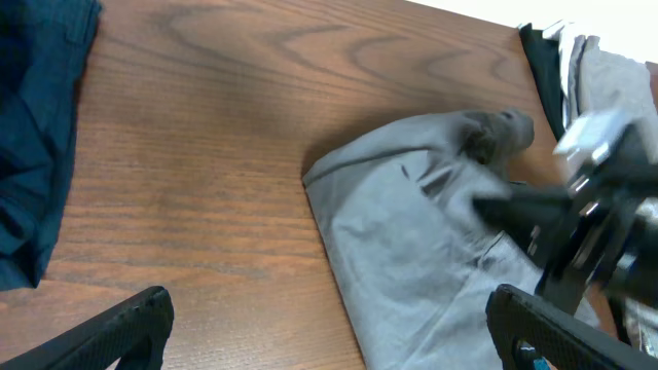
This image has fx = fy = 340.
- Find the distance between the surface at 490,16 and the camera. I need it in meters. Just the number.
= 0.515
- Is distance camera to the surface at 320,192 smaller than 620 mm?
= Yes.
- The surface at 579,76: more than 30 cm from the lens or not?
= Yes.
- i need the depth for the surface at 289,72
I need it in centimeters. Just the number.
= 36.1
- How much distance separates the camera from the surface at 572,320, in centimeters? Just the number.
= 7.2
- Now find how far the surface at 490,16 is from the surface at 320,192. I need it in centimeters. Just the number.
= 42.4
